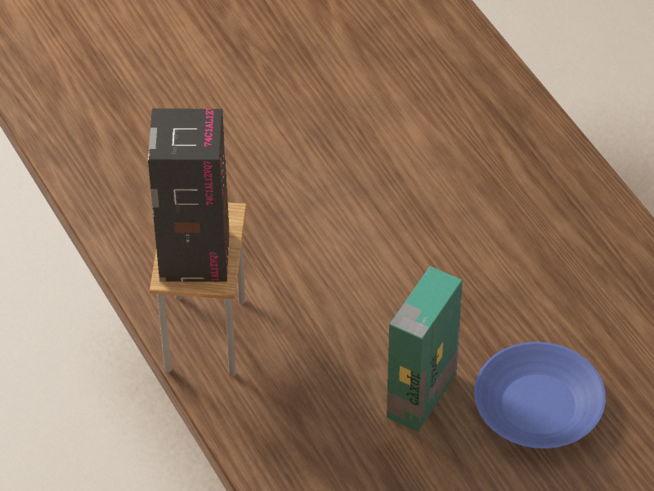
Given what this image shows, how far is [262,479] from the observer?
256.1 centimetres

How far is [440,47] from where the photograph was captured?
298.1 centimetres

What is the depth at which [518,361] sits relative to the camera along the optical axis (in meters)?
2.65

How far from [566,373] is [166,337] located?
1.491 ft

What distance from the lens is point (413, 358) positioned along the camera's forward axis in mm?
2503

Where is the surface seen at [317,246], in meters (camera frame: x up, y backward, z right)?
(-0.001, -2.772, -0.011)

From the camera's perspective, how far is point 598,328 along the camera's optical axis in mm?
2692

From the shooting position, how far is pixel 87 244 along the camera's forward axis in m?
2.78

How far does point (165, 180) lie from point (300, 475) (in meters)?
0.38

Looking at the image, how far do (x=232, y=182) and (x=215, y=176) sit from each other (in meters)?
0.44

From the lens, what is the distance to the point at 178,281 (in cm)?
253.2

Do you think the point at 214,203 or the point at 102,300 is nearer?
the point at 214,203

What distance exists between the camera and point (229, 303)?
8.357 feet

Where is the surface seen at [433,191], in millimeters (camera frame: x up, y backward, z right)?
(65, -2826, 129)

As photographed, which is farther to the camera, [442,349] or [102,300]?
[102,300]

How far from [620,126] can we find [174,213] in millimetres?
1452

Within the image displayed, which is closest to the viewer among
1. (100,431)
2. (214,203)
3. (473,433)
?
(214,203)
